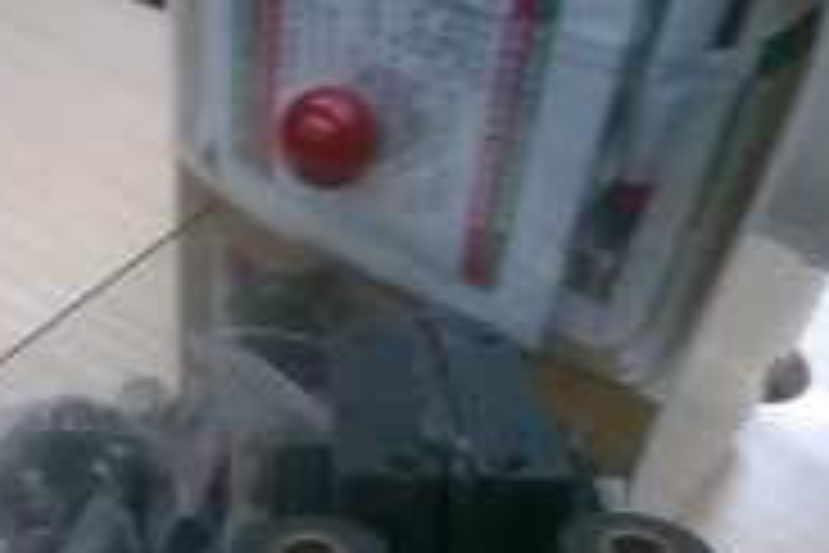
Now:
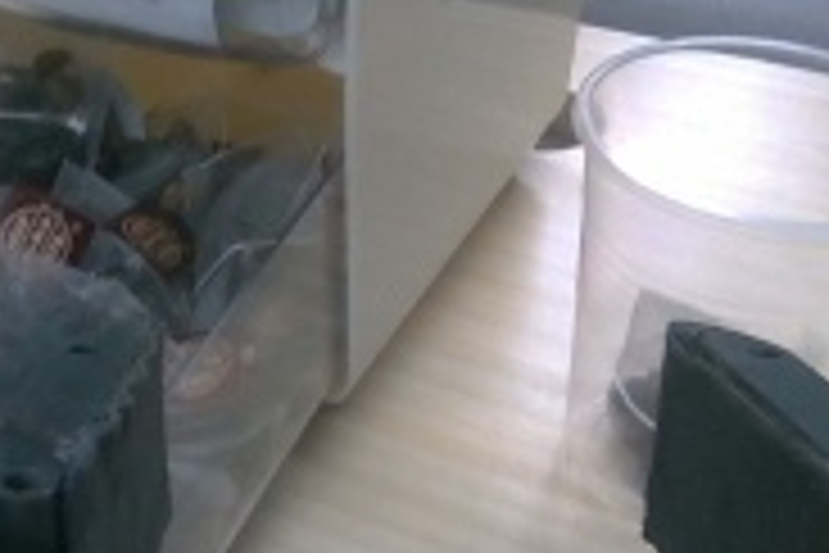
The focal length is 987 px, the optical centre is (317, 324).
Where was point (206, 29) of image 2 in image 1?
[530, 334]
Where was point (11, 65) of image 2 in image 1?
[280, 273]
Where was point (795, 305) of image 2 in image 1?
out of view
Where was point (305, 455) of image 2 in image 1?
out of view
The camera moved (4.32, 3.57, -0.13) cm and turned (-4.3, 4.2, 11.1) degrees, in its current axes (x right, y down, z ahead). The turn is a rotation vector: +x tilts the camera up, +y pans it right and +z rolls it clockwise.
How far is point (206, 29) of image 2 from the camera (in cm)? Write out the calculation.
In image 1: (530, 334)
Lens distortion: small
Without the rotation = (530, 334) rotated by (4.3, -4.2, -11.1) degrees = (447, 227)
Disparity in x = 447 − 206 = 241 px
Pixels from centre = 447 − 317 = 130 px
Depth = (focal length × move right − pixels from centre × move ahead) ÷ disparity = (987 × 4.32 − 130 × (-0.13)) ÷ 241 = (4263.84 − (-16.9)) ÷ 241 = 4280.74 ÷ 241 = 17.8 cm
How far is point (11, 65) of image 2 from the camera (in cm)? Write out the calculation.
In image 1: (280, 273)
Lens distortion: small
Without the rotation = (280, 273) rotated by (4.3, -4.2, -11.1) degrees = (191, 213)
Disparity in x = 191 − 11 = 180 px
Pixels from centre = 191 − 317 = -126 px
Depth = (focal length × move right − pixels from centre × move ahead) ÷ disparity = (987 × 4.32 − (-126) × (-0.13)) ÷ 180 = (4263.84 − 16.38) ÷ 180 = 4247.46 ÷ 180 = 23.6 cm
